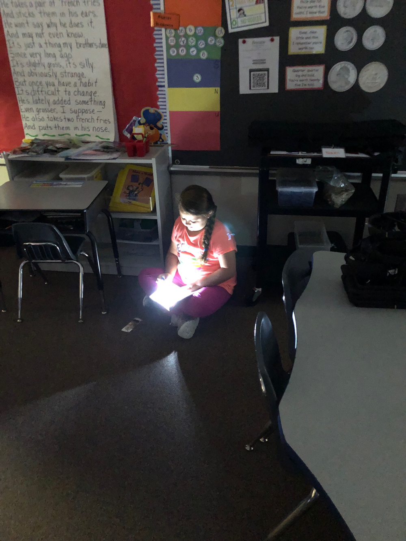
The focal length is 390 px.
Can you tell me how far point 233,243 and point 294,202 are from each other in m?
0.42

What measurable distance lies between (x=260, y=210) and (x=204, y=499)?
1.51 m

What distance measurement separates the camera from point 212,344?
223 cm

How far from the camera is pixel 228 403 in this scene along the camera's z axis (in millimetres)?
1861

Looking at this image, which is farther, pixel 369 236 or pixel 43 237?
pixel 43 237

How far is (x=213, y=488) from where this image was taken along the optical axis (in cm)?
151

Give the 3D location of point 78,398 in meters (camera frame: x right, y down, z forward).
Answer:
(-0.60, 0.62, 1.92)

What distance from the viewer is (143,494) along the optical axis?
1500 mm

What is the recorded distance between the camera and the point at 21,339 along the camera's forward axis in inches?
91.1

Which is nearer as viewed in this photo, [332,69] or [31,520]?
[31,520]

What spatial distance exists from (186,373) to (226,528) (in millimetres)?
771

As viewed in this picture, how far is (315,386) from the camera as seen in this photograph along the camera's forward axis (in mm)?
1012

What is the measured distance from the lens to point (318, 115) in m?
2.40

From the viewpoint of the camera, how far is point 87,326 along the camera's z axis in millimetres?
2426

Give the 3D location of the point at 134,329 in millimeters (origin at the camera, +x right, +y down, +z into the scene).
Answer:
(-412, 357, 2379)

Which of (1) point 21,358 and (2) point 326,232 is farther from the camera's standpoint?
(2) point 326,232

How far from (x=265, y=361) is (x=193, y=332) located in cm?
120

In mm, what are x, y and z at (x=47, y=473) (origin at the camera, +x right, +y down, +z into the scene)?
(-628, 817, 1592)

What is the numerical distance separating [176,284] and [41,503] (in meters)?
1.32

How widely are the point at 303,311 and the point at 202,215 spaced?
0.98 m

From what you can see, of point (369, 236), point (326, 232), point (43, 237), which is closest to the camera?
point (369, 236)

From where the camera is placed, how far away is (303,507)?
47.0 inches

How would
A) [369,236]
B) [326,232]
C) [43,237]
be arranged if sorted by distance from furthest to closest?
[326,232] → [43,237] → [369,236]
